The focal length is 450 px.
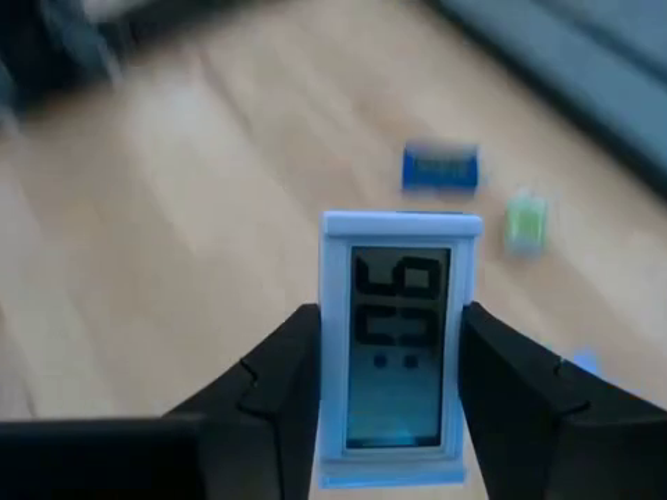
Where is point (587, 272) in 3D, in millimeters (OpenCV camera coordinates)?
(194, 18, 338)

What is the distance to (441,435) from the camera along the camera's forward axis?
102 mm

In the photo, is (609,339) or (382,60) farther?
(382,60)

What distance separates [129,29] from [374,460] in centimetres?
52.2

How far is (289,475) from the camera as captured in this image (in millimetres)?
69

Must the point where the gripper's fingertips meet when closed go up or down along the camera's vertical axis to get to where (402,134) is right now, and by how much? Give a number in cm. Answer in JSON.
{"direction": "up", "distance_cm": 12.4}

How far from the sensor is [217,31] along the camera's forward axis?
49.5 centimetres

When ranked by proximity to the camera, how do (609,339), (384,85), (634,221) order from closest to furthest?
1. (609,339)
2. (634,221)
3. (384,85)

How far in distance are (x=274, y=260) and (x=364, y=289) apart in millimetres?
268

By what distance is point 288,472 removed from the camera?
6.8 cm

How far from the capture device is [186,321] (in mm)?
343

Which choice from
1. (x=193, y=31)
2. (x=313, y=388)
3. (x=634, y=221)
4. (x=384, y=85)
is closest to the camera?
(x=313, y=388)

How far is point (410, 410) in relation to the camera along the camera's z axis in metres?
0.101

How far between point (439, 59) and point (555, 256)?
23.5 centimetres

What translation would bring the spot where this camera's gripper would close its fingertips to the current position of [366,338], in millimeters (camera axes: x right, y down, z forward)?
(-7, 2, -9)

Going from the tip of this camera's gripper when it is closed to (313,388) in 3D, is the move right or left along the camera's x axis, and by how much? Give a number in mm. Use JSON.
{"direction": "left", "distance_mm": 18}

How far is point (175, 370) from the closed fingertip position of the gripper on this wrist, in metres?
0.261

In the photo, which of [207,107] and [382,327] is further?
[207,107]

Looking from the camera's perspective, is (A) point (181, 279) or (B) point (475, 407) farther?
(A) point (181, 279)

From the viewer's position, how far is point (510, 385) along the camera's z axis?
0.073m

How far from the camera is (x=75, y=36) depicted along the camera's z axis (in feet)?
1.471

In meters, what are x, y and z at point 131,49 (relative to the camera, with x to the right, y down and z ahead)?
(-0.211, -0.210, 0.476)

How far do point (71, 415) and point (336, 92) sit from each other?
0.349 meters

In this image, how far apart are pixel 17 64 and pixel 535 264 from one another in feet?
1.637

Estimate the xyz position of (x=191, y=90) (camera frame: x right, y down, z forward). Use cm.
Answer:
(-14.2, -15.9, 45.5)

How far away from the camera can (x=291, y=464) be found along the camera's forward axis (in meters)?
0.070

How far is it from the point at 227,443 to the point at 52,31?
1.682 ft
